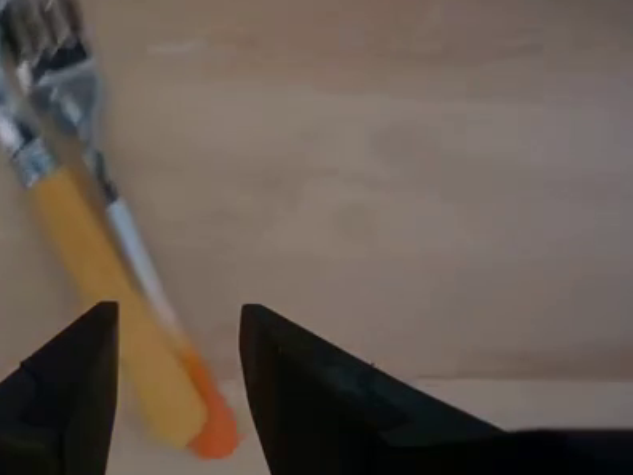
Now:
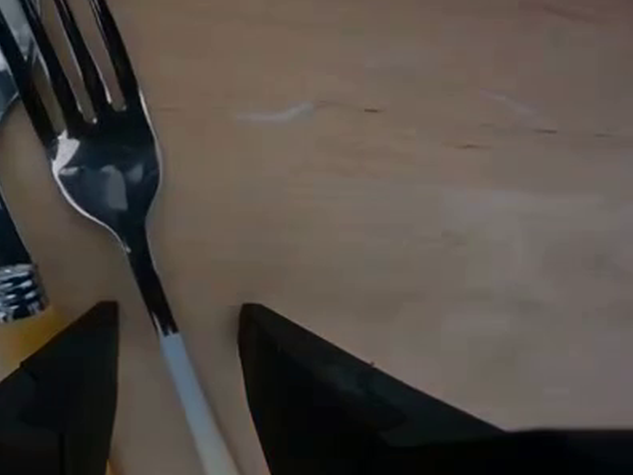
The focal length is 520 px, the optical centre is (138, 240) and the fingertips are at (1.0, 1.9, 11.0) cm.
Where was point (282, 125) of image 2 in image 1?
[186, 55]
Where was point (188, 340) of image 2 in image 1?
[132, 211]
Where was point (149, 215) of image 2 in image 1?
[95, 120]
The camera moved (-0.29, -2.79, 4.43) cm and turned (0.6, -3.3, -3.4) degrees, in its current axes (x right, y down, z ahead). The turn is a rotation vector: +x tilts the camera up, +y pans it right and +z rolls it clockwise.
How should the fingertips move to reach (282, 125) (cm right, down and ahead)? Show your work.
Match in image 1: (186, 55)
Lens distortion: small
Without the rotation = (186, 55) rotated by (-0.6, 3.3, 3.4) degrees = (227, 64)
Parallax in y = 64 − 125 = -61 px
Pixels from centre = 64 − 240 = -176 px
Depth = (focal length × move down − pixels from centre × move ahead) ÷ parallax = (520 × (-2.79) − (-176) × 4.43) ÷ (-61) = (-1450.8 − (-779.68)) ÷ (-61) = -671.12 ÷ (-61) = 11.0 cm
Right of the camera = (x − centre x) × depth ÷ focal length = (282 − 138) × 11.0 ÷ 520 = 3.0 cm
Down from the camera = (y − centre y) × depth ÷ focal length = (125 − 240) × 11.0 ÷ 520 = -2.4 cm
Offset = (right, down, depth) − fingertips = (3.0, -2.4, 11.0) − (1.0, 1.9, 11.0) = (2.0, -4.3, 0.0) cm
Would closing now pinch that exact spot? no
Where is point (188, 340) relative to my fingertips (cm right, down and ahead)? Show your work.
Match in image 1: (132, 211)
Lens distortion: small
Without the rotation = (132, 211) rotated by (-0.6, 3.3, 3.4) degrees = (164, 217)
Parallax in y = 217 − 340 = -123 px
Pixels from centre = 217 − 240 = -23 px
Depth = (focal length × move down − pixels from centre × move ahead) ÷ parallax = (520 × (-2.79) − (-23) × 4.43) ÷ (-123) = (-1450.8 − (-101.89)) ÷ (-123) = -1348.91 ÷ (-123) = 11.0 cm
Right of the camera = (x − centre x) × depth ÷ focal length = (188 − 138) × 11.0 ÷ 520 = 1.1 cm
Down from the camera = (y − centre y) × depth ÷ focal length = (340 − 240) × 11.0 ÷ 520 = 2.1 cm
Offset = (right, down, depth) − fingertips = (1.1, 2.1, 11.0) − (1.0, 1.9, 11.0) = (0.1, 0.2, 0.0) cm
Would closing now pinch that exact spot? yes
